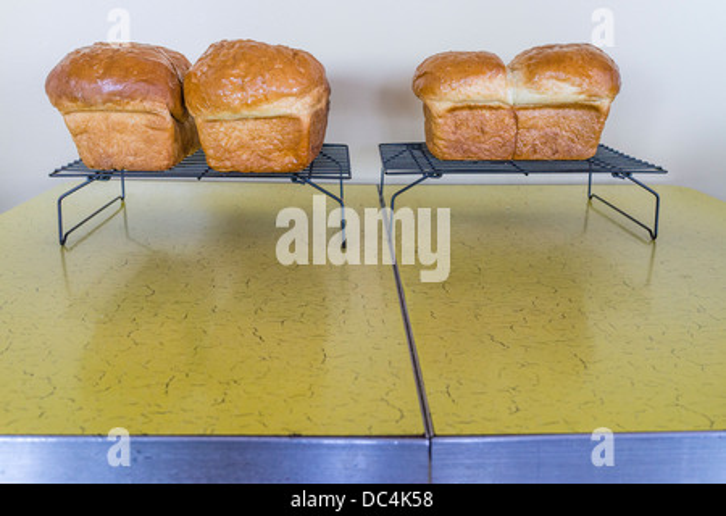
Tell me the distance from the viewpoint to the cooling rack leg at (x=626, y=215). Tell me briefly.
It's about 117.7 cm away.

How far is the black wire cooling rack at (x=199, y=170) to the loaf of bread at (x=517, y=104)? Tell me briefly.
Approximately 35.5 cm.

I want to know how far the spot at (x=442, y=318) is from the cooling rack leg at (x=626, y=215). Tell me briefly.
roughly 39.5 cm

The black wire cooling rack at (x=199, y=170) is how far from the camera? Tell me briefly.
104.5 cm.

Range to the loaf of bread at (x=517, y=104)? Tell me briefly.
About 106.2 cm.

